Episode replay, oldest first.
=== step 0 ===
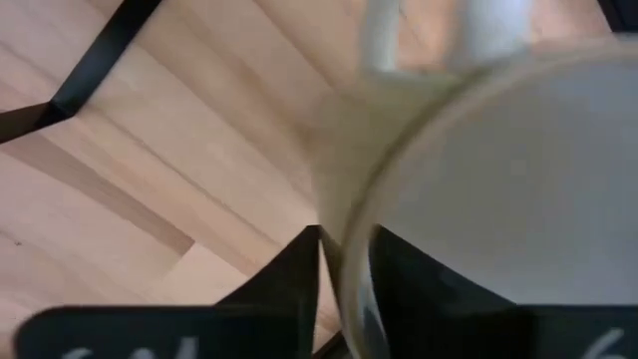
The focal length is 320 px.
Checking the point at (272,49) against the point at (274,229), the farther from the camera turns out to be the point at (274,229).
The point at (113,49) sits 15 centimeters from the camera.
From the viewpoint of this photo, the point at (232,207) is 19 centimeters away.
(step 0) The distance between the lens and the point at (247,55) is 17 centimeters.
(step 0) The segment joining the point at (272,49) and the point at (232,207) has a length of 9 centimeters.
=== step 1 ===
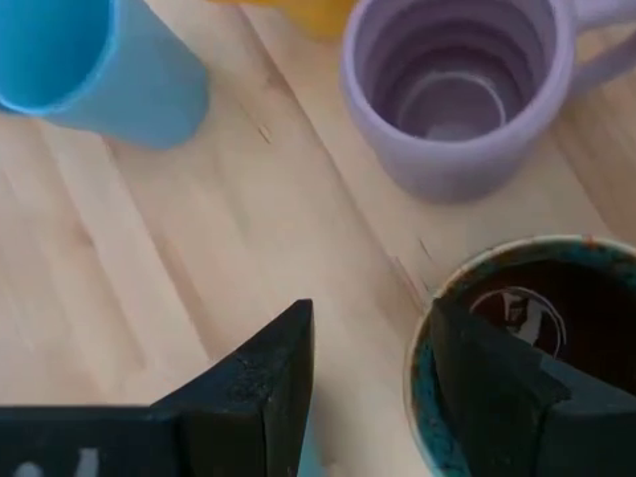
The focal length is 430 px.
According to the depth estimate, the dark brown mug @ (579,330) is 21 centimeters from the camera.
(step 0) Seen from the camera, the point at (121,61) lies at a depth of 16 centimeters.
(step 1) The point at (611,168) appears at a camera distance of 23 centimeters.
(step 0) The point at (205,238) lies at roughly 20 centimeters from the camera.
